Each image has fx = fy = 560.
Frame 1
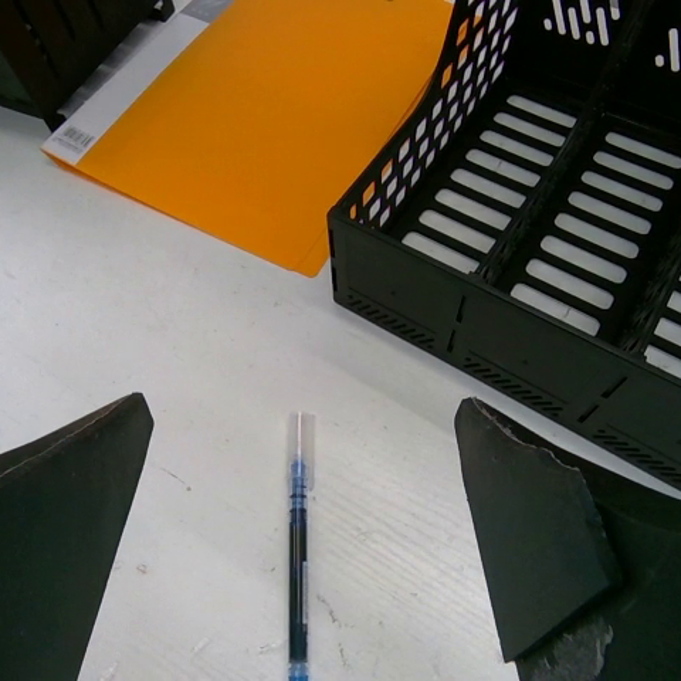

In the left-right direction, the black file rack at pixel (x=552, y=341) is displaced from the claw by 5 inches to the right.
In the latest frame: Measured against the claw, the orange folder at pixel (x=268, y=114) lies left.
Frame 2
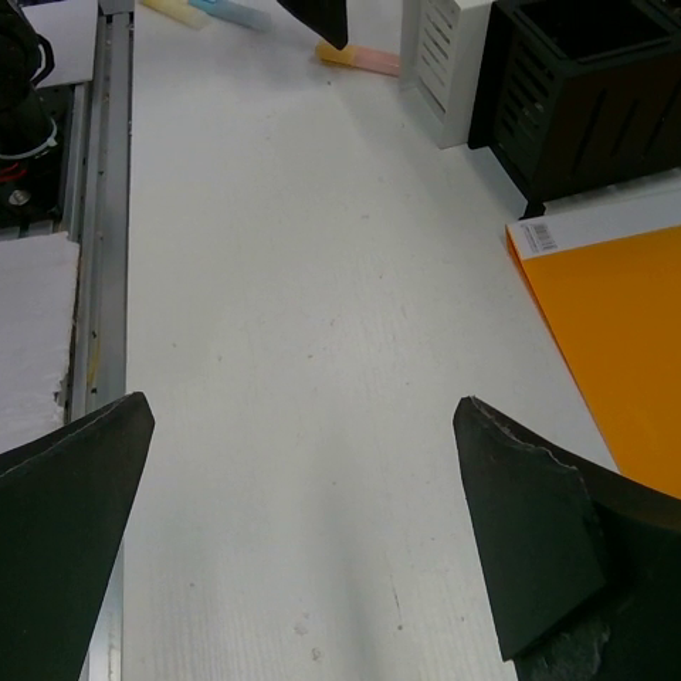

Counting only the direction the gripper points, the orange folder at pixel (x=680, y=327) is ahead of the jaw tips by 7 inches.
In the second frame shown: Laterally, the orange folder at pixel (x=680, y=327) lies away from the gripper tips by 10 inches to the right.
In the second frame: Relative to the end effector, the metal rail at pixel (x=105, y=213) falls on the left.
